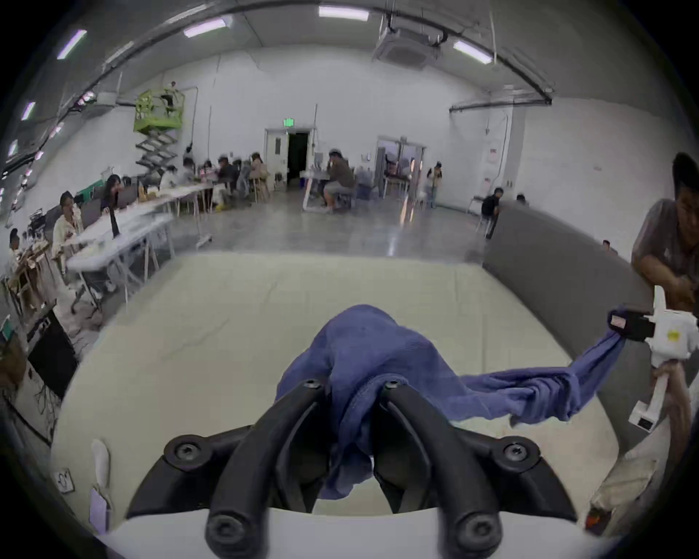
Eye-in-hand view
1. How far back from the lens is the spot at <331, 246>, in meters? Leave out the unit.
2.53
2. how about the spot at <301, 128>, is it farther than 9 m from the camera
Reply YES or NO.
NO.
3. If I'm looking through this camera, how far away is the spot at <482, 129>, in meters? Leave out the unit.
5.30
4. Let me know the depth of the spot at <177, 229>. (in meters) Leave out the unit.
2.72
5. Assess if the spot at <372, 114> is at a larger distance from the camera than the spot at <394, 176>. Reply YES or NO.
NO.
